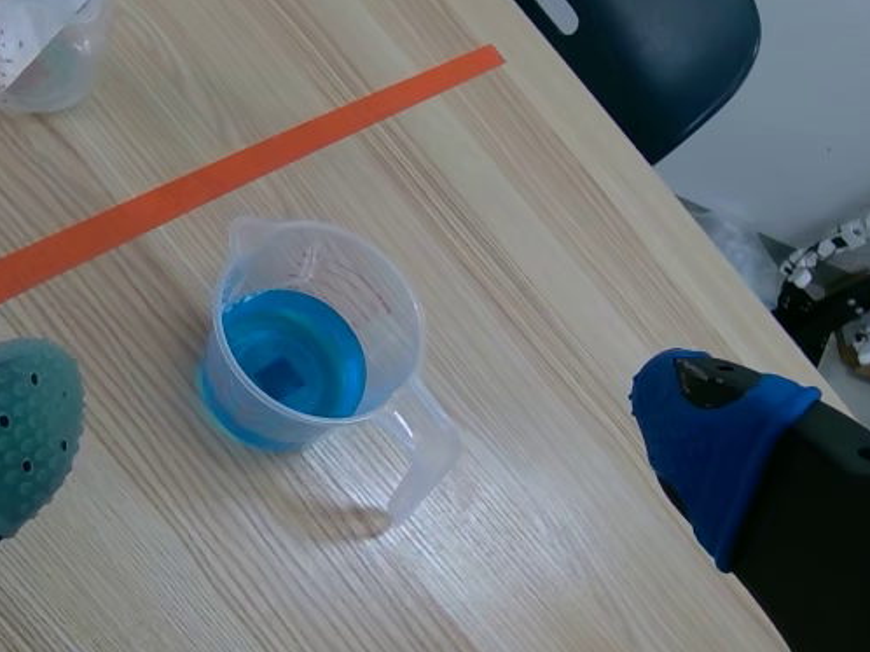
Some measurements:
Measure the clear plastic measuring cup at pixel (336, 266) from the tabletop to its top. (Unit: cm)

The clear plastic measuring cup at pixel (336, 266) rises 8.5 cm from the tabletop.

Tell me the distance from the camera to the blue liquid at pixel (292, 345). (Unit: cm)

Measured from the camera, the blue liquid at pixel (292, 345) is 35.7 cm away.

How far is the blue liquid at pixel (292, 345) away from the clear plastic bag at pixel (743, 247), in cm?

The direct distance between the blue liquid at pixel (292, 345) and the clear plastic bag at pixel (743, 247) works out to 171.8 cm.

